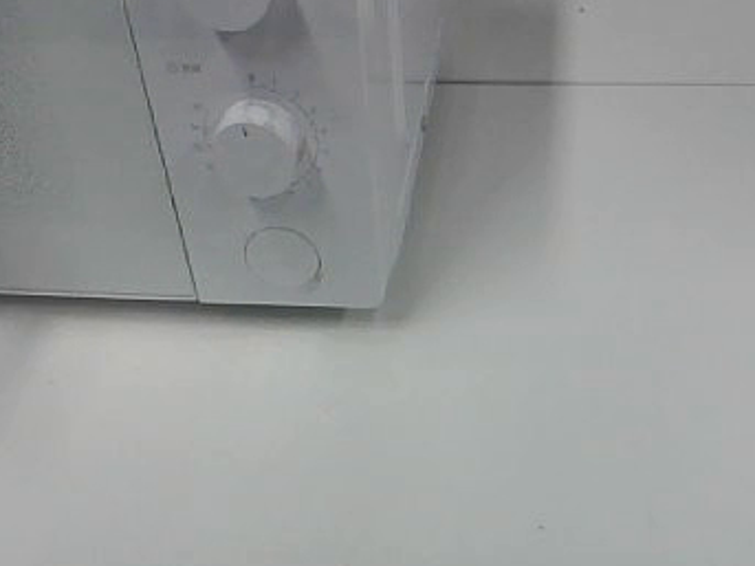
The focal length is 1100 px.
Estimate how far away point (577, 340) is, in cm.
52.4
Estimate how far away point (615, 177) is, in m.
0.61
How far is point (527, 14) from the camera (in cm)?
74.9
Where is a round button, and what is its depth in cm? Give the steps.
Location: (285, 260)
Edge pixels: (247, 258), (320, 258)
Size in pixels = 320 - 247 = 73 px
True size ≈ 3.4 cm
Distance from the camera = focal length × true size / size in pixels = 1100 × 3.4 / 73 = 51.2 cm
